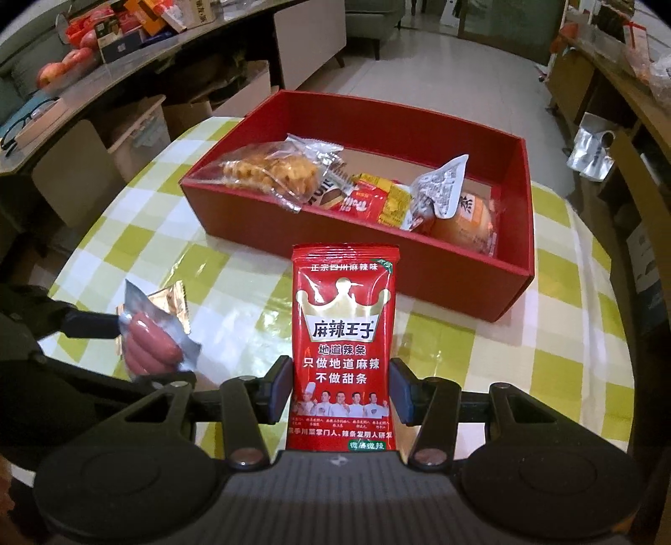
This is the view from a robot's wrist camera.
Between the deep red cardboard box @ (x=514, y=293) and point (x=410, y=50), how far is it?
1728 millimetres
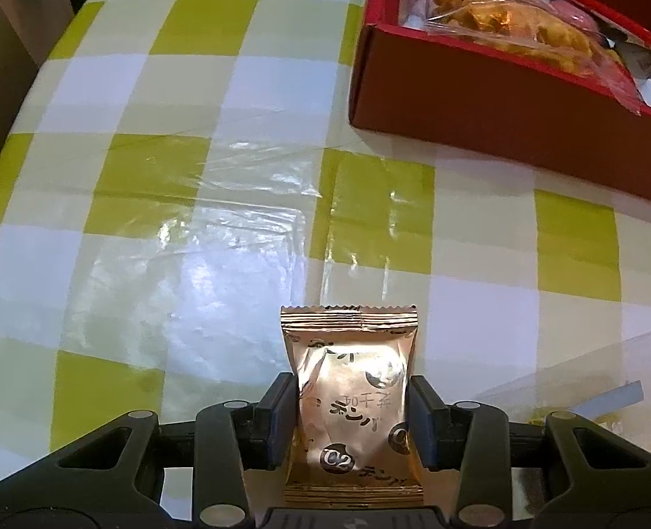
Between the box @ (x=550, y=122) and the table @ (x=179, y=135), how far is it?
180 millimetres
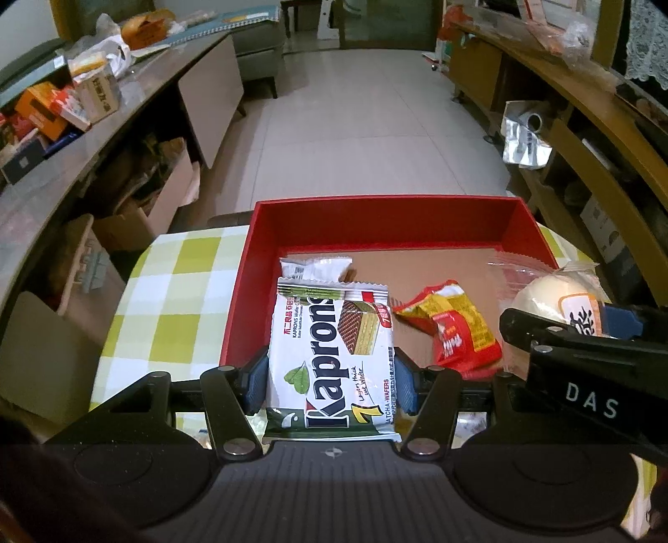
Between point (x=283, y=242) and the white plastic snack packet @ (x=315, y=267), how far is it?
63 millimetres
